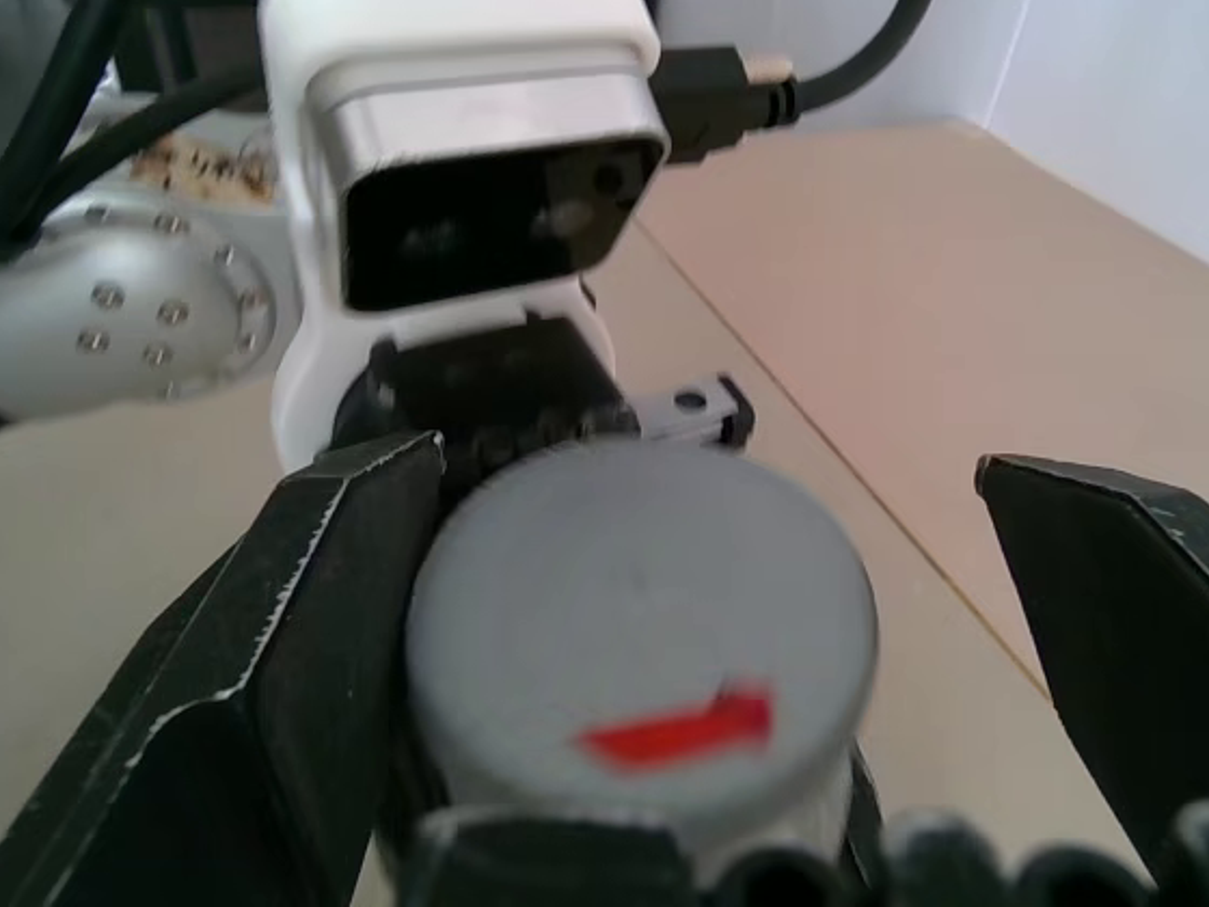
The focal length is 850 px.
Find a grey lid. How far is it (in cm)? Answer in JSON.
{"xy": [644, 616], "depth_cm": 8.5}
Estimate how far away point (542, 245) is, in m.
0.12
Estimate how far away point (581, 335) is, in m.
0.14
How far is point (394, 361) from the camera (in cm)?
13.1
